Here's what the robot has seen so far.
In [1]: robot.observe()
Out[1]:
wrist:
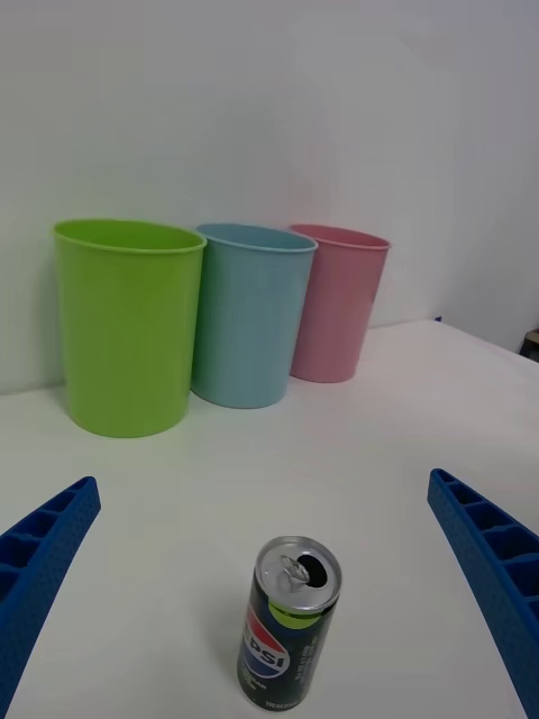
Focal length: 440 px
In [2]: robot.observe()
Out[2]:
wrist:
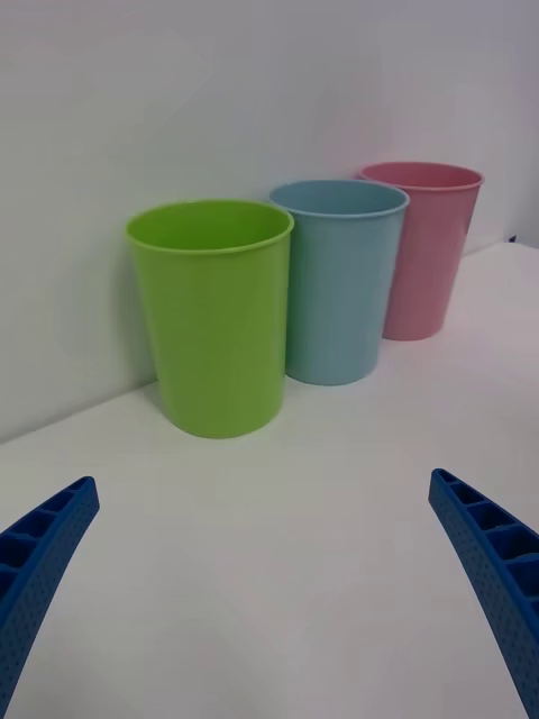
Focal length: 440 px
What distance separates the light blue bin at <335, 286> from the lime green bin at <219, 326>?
Roughly 15.3 cm
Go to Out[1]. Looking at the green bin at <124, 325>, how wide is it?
Roughly 14.5 cm
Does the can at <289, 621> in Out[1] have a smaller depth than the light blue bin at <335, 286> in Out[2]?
Yes
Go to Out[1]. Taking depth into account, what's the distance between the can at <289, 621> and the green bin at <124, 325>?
Roughly 32.1 cm
